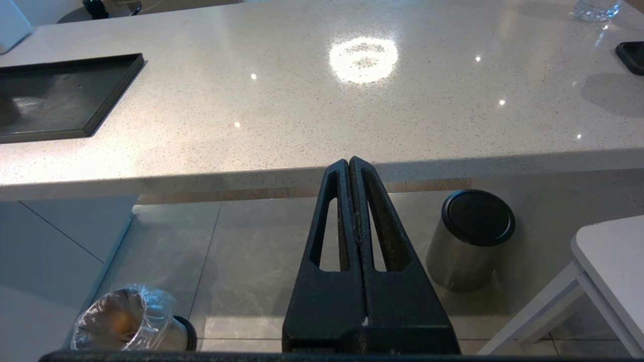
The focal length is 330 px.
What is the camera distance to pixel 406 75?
0.53m

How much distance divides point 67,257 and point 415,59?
120.7 centimetres

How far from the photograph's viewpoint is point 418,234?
123.9cm

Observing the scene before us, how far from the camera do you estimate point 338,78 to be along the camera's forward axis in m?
0.55

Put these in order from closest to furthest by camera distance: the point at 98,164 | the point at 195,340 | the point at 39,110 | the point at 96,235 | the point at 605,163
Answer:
the point at 605,163 → the point at 98,164 → the point at 39,110 → the point at 195,340 → the point at 96,235

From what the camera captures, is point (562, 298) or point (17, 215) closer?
point (562, 298)

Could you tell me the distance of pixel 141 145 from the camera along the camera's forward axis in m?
0.49

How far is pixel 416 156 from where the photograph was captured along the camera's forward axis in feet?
1.33

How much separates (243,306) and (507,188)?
961 mm

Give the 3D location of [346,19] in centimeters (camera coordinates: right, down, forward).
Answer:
(5.0, -34.9, 69.2)

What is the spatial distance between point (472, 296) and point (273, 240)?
743 mm

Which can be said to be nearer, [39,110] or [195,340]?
[39,110]

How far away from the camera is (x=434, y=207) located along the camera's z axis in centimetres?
130.8

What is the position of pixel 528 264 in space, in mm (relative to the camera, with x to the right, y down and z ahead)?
(586, 235, 919)

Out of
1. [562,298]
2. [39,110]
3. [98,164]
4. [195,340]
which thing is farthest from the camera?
[195,340]

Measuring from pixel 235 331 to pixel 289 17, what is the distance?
3.167ft

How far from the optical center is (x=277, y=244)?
1.28 meters

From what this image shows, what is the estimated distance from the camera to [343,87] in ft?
1.73

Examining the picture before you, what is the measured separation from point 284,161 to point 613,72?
0.49m

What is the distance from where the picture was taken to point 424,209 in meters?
1.31

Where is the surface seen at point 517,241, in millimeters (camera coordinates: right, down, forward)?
(582, 177, 964)

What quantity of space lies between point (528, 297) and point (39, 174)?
115.7 centimetres

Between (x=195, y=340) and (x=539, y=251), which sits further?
(x=195, y=340)
